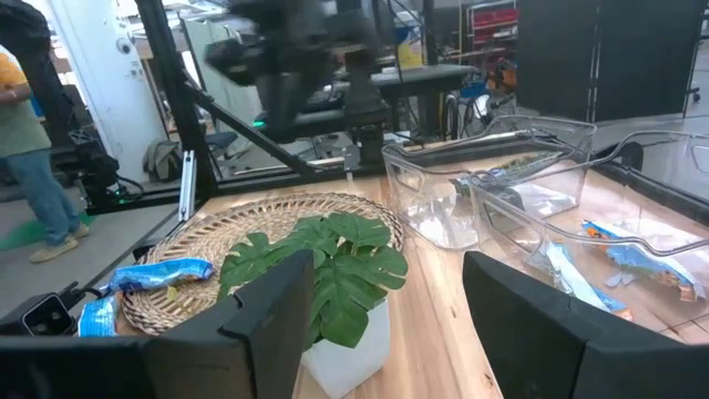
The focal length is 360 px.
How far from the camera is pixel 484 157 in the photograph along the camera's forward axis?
0.77m

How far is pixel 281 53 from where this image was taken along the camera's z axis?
35.1 cm

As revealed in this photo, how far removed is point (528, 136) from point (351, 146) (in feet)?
1.27

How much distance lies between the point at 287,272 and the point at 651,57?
555.4 cm

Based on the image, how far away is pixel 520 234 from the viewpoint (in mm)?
351

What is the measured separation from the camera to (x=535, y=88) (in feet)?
13.80

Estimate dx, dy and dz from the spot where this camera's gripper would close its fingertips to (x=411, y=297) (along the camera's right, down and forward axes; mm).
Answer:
(47, 81, 264)

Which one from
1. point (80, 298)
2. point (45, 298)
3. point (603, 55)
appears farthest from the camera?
point (603, 55)

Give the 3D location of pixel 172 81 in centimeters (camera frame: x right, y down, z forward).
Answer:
(-36.1, -23.5, 70.1)

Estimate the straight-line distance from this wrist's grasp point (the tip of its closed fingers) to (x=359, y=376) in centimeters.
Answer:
20.4

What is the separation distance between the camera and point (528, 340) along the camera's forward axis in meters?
0.07

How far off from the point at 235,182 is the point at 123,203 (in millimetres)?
262

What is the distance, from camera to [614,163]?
59.5cm

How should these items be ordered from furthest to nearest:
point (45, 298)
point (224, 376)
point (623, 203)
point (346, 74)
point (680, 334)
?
point (346, 74), point (623, 203), point (45, 298), point (680, 334), point (224, 376)

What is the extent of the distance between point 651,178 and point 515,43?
13.575ft

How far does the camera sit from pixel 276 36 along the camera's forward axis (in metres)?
0.35

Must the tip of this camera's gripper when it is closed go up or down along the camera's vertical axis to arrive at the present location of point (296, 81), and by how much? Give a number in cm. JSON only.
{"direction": "up", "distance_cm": 13.8}

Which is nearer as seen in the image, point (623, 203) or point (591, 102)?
point (623, 203)

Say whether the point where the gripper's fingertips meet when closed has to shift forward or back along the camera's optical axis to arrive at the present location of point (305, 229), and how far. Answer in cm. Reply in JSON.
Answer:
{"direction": "forward", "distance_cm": 15.4}

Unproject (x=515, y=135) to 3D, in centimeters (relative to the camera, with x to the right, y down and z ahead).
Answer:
(34.9, -14.4, 78.6)

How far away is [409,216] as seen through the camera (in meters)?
0.52

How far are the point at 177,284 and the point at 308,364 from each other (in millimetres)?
267

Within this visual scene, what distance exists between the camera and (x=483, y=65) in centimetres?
407.1

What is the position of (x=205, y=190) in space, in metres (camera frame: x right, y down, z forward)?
(-0.329, -0.025, 0.783)

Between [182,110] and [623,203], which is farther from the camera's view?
[182,110]

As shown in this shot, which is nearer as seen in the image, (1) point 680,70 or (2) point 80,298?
(2) point 80,298

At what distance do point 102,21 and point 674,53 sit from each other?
6099mm
